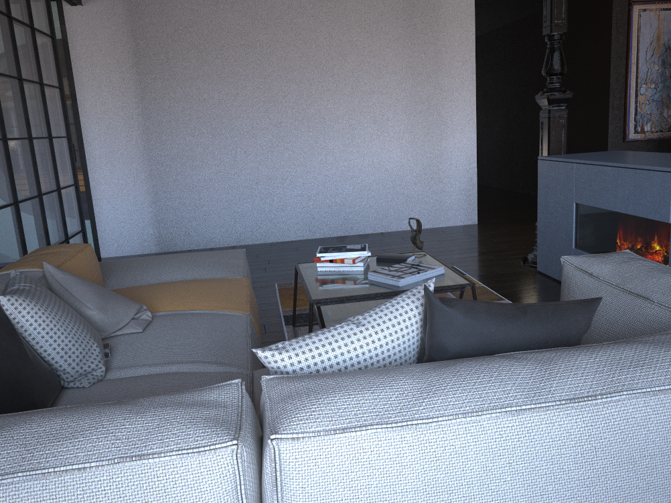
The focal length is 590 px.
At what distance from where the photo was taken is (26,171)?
12.4 ft

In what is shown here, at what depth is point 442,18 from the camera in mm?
5988

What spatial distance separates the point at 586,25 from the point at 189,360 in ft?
21.2

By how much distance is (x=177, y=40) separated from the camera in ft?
18.6

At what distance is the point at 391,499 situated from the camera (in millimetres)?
1021

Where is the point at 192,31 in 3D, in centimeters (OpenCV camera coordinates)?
(-136, -210, 566)

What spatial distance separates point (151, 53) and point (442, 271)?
4.08 meters

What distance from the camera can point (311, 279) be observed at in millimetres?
2947

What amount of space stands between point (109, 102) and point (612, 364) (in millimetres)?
5508

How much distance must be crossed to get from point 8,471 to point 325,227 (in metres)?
5.32

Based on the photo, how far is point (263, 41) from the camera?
578 centimetres

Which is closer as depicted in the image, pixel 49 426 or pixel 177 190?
pixel 49 426

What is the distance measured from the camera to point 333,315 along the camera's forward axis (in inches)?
120

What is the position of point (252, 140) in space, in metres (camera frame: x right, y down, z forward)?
(-0.83, -1.11, 5.94)

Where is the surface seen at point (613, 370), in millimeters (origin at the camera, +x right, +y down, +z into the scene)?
(537, 231, 1148)

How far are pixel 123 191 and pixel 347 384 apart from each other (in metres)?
5.25

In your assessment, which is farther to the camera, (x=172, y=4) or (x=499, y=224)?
(x=499, y=224)

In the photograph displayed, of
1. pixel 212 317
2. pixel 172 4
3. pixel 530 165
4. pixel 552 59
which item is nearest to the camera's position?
pixel 212 317

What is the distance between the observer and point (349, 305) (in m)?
3.20

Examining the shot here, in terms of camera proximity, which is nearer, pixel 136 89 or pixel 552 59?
pixel 552 59

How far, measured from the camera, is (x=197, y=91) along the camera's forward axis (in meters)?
5.78

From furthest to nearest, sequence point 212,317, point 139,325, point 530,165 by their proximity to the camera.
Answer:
1. point 530,165
2. point 212,317
3. point 139,325

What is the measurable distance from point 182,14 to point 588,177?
13.2 ft
